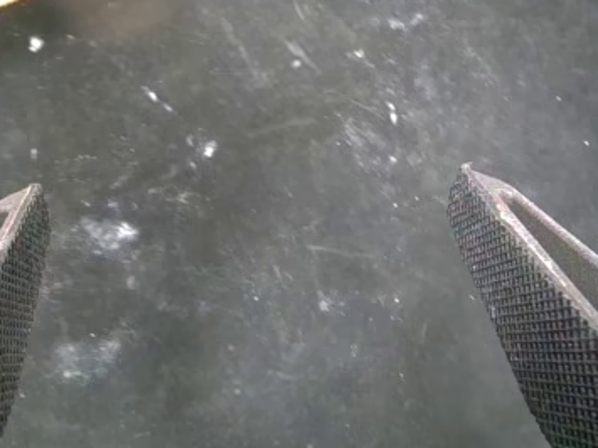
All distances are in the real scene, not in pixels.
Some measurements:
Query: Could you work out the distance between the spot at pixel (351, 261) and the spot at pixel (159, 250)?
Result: About 0.090 m
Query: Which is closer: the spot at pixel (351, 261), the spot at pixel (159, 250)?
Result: The spot at pixel (159, 250)
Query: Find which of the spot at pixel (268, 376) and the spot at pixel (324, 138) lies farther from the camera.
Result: The spot at pixel (324, 138)
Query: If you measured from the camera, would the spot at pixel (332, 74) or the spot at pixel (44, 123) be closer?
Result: The spot at pixel (44, 123)
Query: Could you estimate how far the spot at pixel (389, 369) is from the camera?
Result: About 0.256 m
